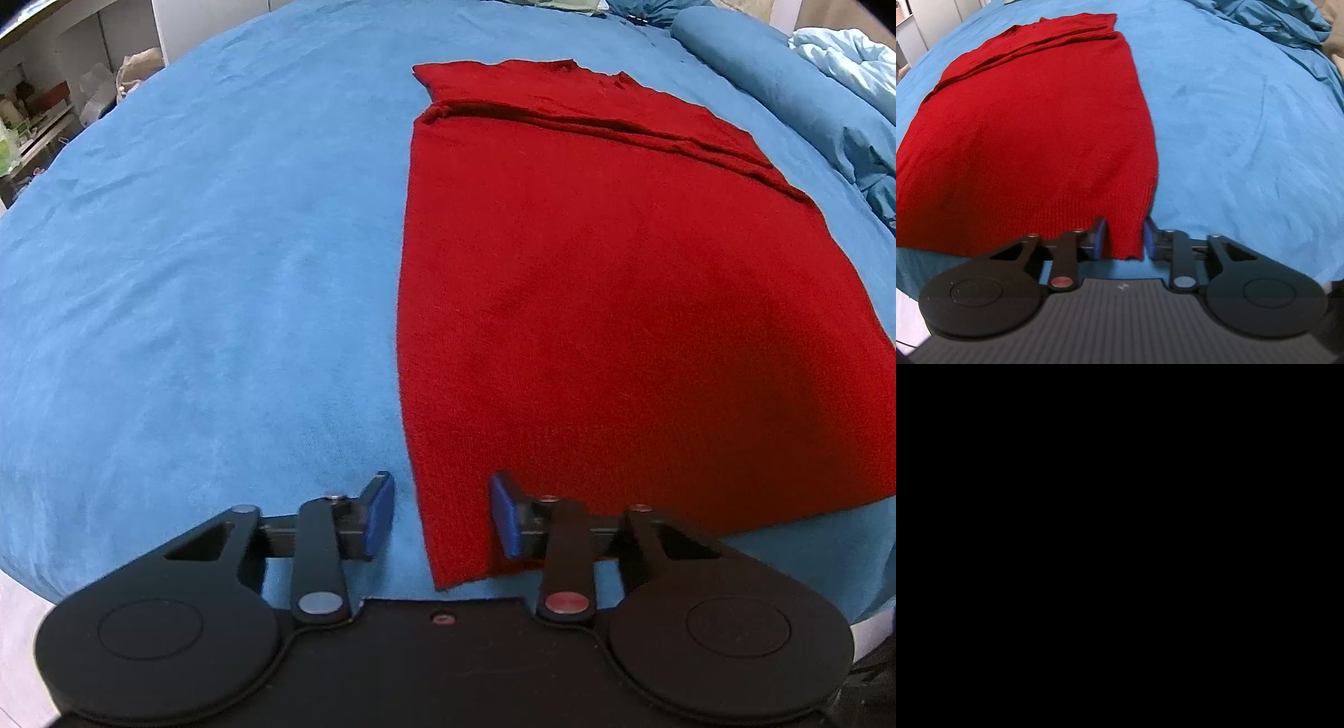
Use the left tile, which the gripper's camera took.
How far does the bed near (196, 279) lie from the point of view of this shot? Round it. 19 centimetres
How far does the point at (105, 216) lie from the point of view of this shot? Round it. 23 centimetres
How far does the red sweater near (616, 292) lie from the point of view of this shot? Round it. 21 centimetres
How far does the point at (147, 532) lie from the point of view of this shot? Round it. 13 centimetres
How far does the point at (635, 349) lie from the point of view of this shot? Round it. 19 centimetres
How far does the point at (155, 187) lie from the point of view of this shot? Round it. 24 centimetres
